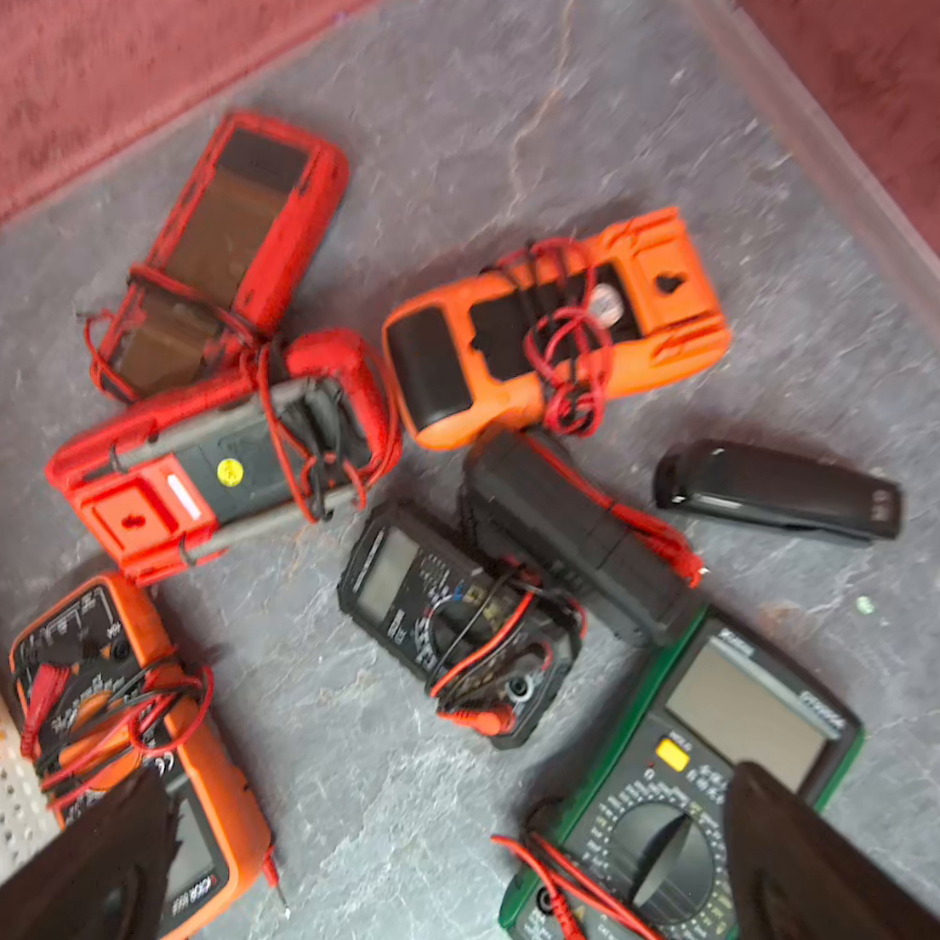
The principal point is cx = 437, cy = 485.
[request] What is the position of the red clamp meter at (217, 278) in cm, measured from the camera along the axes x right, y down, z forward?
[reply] (-12.8, -10.6, 33.2)
